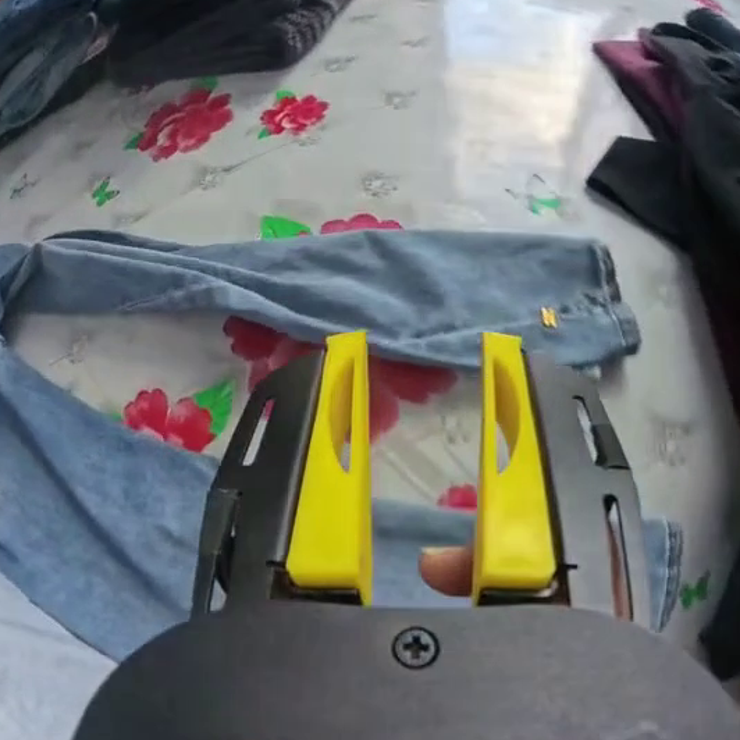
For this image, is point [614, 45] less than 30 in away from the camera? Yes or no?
yes
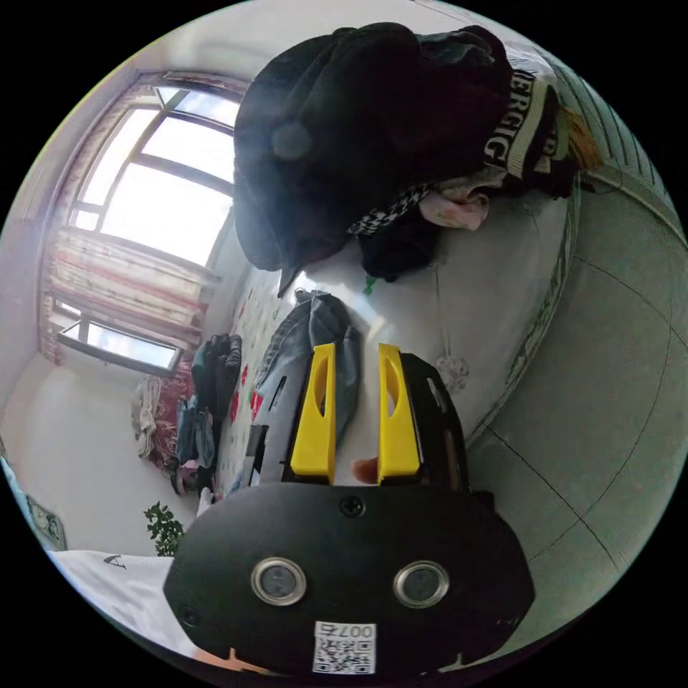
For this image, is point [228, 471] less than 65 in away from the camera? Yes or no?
yes
